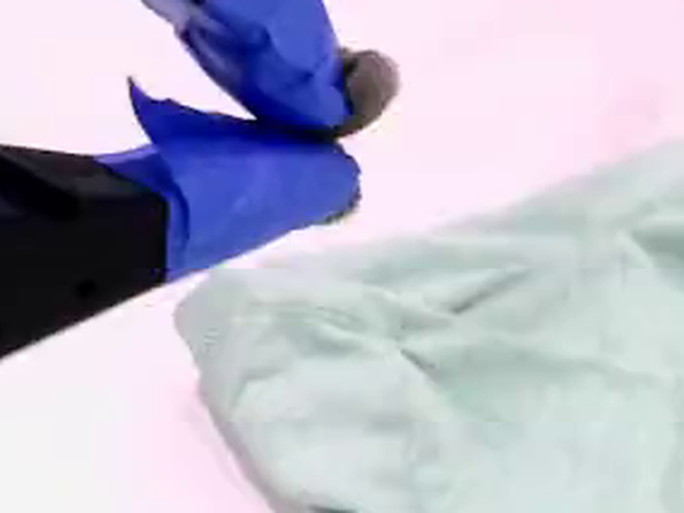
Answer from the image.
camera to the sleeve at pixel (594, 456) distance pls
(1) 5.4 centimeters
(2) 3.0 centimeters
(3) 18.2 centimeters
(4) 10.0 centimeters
(3) 18.2 centimeters
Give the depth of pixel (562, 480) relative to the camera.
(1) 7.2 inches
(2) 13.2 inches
(1) 7.2 inches
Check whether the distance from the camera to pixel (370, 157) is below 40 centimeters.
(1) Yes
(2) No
(1) Yes
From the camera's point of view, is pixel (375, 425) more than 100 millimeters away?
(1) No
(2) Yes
(2) Yes
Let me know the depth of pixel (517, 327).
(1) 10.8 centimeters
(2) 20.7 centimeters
(2) 20.7 centimeters
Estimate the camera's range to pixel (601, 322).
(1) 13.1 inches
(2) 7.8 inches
(2) 7.8 inches
